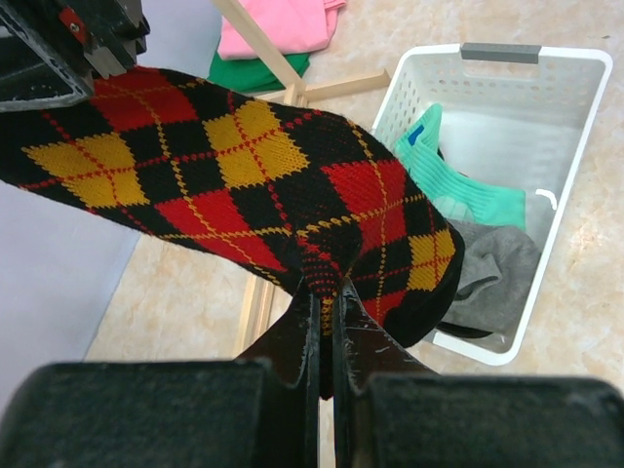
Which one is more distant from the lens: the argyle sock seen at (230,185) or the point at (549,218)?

the point at (549,218)

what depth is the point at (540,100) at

approximately 44 centimetres

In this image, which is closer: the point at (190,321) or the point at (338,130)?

the point at (338,130)

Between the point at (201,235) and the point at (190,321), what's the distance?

approximately 49 centimetres

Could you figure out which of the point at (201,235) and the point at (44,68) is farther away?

the point at (201,235)

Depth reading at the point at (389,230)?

approximately 15 centimetres

